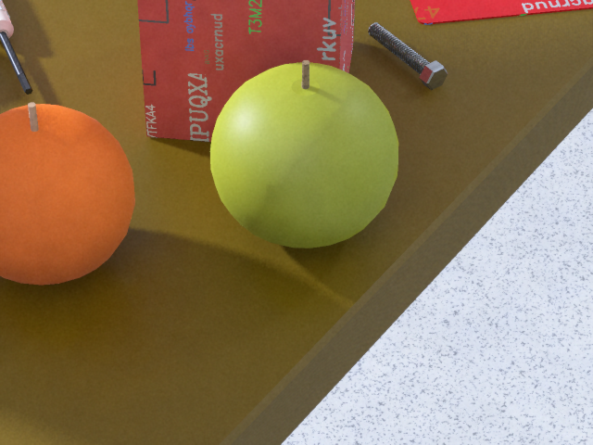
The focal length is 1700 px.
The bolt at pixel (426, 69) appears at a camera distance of 25.6 inches.
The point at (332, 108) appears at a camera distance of 21.9 inches.
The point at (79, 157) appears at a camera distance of 21.4 inches.
